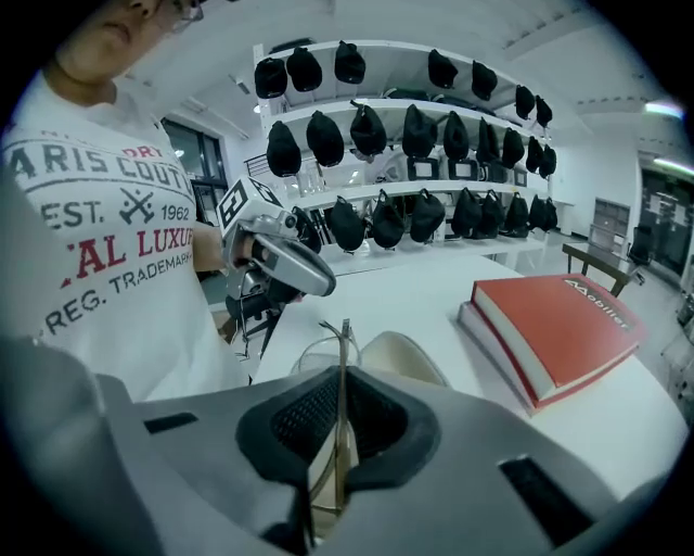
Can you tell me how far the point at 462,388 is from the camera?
13.9 centimetres

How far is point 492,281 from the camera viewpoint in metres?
0.182

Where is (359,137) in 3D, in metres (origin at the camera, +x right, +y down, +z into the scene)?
(0.049, -0.600, 0.544)

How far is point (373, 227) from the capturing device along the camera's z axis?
71.4 centimetres

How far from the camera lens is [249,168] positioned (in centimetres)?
323.4

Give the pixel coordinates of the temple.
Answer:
(343, 349)

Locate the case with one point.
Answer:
[403, 355]

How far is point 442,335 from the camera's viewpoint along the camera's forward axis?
213 mm

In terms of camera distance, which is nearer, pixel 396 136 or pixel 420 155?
pixel 420 155

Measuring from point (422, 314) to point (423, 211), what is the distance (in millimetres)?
589

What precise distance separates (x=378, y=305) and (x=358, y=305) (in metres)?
0.041

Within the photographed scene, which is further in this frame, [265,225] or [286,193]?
[286,193]

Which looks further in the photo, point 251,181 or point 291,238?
point 291,238

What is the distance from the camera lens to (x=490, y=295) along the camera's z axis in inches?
6.37

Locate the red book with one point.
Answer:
(556, 325)

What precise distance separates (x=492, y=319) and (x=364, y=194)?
70.9 cm

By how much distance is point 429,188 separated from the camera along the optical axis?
2.248 feet

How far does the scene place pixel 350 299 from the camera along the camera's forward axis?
349 mm

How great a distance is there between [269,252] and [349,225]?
53.8cm

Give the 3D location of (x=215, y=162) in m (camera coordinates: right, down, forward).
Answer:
(-3.088, -2.811, 2.673)
